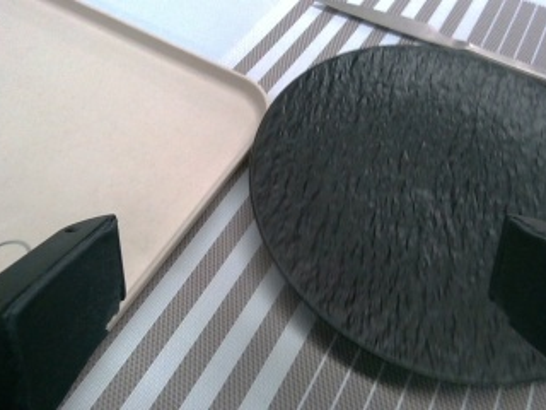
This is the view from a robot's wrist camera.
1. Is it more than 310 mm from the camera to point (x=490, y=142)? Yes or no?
no
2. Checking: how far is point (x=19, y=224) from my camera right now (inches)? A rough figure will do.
It's about 8 in away.
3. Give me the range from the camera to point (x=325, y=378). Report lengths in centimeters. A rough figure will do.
18 cm, roughly.
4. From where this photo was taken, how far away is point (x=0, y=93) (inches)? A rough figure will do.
Approximately 10 in.
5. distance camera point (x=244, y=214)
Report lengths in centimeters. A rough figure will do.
Approximately 22 cm.
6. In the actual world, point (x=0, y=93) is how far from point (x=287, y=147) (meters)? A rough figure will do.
Around 0.20 m.
